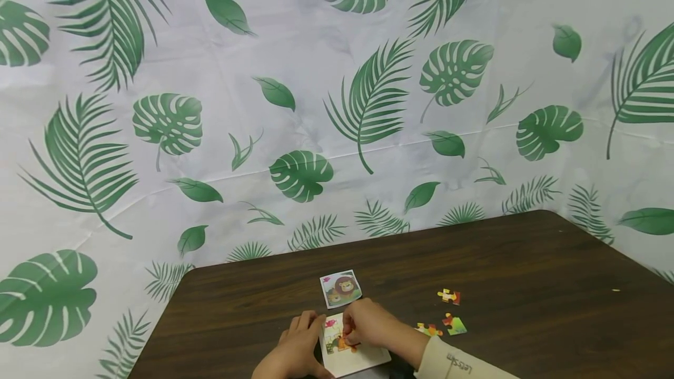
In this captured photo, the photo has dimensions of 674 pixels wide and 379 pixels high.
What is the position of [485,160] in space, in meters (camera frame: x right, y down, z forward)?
(0.384, -0.083, 0.635)

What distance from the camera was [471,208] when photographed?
0.692m

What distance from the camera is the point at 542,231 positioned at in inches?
24.95

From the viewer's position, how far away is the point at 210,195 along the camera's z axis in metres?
0.600

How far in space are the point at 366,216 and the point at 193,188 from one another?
0.430m

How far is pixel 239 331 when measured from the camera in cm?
49.5

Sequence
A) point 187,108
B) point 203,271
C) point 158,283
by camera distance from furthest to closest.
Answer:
point 203,271
point 158,283
point 187,108

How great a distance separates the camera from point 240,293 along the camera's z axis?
0.584 meters

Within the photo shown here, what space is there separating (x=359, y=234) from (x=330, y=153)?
0.861 ft

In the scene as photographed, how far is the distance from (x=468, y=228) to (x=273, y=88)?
62.8cm

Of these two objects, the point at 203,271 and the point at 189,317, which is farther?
the point at 203,271

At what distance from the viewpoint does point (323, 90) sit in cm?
51.3

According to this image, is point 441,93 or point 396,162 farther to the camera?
point 396,162

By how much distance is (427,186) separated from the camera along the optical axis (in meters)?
0.642

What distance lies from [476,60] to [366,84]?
23.1cm

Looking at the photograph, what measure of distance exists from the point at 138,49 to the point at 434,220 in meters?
0.765

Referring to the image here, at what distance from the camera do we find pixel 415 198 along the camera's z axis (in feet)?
2.158

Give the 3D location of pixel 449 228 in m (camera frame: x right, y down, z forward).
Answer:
(0.322, 0.119, 0.702)

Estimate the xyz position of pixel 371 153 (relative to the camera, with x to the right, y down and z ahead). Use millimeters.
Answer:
(88, -96, 595)

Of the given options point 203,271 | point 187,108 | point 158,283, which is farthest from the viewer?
point 203,271

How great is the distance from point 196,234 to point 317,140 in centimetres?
39.8

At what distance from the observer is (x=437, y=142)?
598mm

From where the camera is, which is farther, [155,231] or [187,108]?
[155,231]
